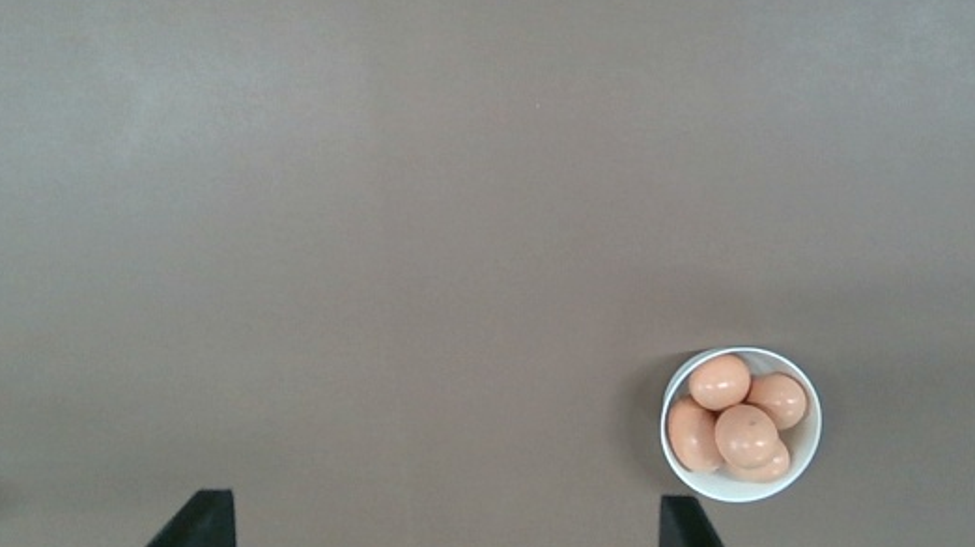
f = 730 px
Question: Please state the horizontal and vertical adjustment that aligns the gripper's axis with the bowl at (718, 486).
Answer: right 17.5cm, down 16.0cm

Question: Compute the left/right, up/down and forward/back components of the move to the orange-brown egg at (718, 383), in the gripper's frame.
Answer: right 17.1cm, down 8.0cm, forward 34.9cm

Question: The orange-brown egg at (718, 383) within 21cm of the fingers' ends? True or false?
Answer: false

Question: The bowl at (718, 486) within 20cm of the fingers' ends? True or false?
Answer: false

